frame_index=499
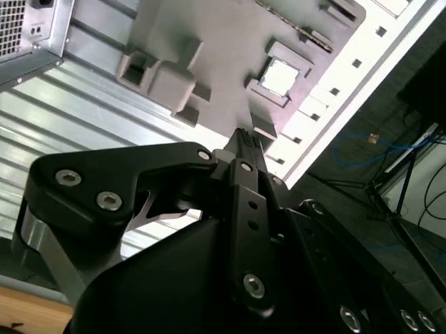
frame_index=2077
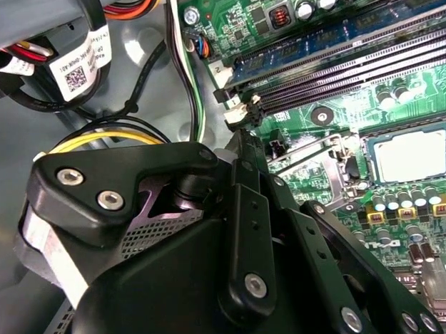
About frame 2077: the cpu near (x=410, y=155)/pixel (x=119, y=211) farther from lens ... The cpu near (x=410, y=155).
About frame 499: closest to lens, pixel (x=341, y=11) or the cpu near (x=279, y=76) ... Pixel (x=341, y=11).
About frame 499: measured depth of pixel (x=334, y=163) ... 141.9 centimetres.
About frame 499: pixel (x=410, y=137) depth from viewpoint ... 131.4 centimetres.
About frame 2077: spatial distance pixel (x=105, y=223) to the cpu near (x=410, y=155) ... 15.4 centimetres.
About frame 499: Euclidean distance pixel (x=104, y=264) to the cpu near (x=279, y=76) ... 30.1 centimetres.
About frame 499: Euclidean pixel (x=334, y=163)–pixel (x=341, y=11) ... 122.9 centimetres.
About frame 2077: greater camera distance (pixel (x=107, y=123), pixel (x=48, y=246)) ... Pixel (x=107, y=123).
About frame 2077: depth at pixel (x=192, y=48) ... 14.4 centimetres.
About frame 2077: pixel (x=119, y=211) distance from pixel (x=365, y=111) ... 13.4 centimetres.
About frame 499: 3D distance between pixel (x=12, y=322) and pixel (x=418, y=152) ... 166.7 centimetres.
